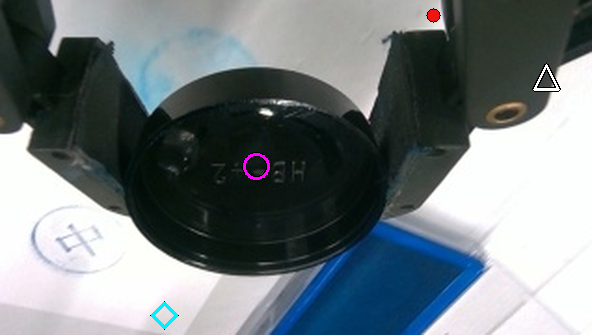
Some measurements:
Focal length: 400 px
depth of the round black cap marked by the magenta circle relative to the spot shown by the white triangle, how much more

1.4 inches

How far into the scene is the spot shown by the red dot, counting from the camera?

6.1 inches

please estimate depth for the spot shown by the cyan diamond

8.4 inches

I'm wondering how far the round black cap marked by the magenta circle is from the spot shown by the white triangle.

2.4 inches

